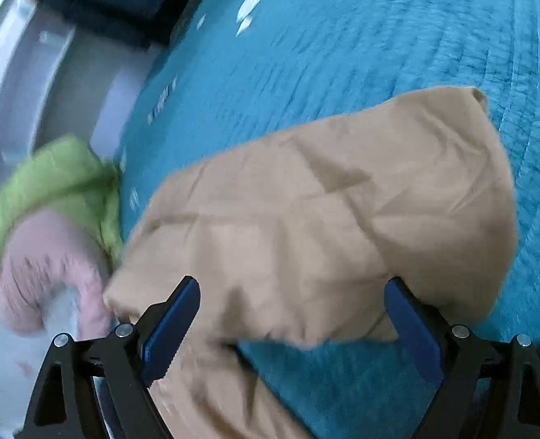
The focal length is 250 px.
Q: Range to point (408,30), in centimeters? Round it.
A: 14 centimeters.
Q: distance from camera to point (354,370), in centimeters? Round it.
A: 14 centimeters.
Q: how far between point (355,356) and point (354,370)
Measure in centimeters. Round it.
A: 1 centimeter.
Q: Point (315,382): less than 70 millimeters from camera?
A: No.
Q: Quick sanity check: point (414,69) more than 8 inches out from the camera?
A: No.
